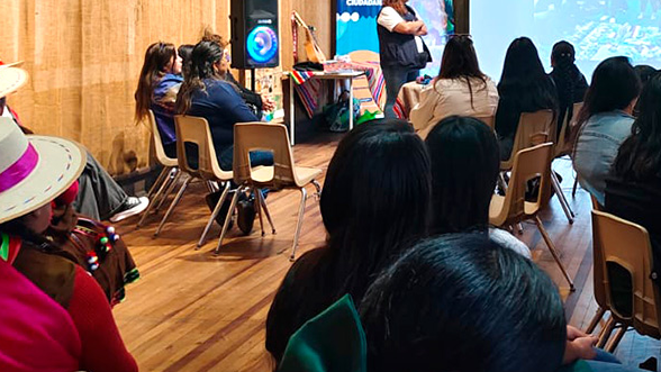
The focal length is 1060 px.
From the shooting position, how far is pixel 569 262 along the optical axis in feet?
19.8

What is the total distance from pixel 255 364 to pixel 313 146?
645 centimetres

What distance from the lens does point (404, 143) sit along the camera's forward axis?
237cm

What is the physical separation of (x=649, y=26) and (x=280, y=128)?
7.26m

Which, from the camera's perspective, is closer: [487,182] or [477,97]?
[487,182]

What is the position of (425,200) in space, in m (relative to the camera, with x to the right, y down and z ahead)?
(0.21, 0.03, 2.36)

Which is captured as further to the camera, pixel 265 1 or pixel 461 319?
pixel 265 1

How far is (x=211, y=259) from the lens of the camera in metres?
6.25

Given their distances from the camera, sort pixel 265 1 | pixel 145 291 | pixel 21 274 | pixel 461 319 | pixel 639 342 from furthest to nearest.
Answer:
pixel 265 1 > pixel 145 291 > pixel 639 342 > pixel 21 274 > pixel 461 319

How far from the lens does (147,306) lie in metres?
5.33

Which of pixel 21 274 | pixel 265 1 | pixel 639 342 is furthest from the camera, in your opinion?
pixel 265 1

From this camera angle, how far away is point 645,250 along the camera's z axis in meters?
3.30

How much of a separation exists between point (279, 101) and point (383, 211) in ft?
26.1

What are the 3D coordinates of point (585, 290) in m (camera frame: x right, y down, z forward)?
(1.31, 0.54, 5.49)

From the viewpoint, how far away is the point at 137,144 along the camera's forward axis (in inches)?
320

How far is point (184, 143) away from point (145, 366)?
2.38 m

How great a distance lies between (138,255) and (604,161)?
3060 mm

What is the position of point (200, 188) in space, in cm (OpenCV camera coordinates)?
(-104, 2, 851)

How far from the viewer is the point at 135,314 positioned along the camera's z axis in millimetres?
5204

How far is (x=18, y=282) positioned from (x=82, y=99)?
5.41 m

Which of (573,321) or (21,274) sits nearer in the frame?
(21,274)

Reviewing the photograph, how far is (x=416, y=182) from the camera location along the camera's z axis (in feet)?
7.75

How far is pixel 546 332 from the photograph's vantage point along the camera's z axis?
1.12 m
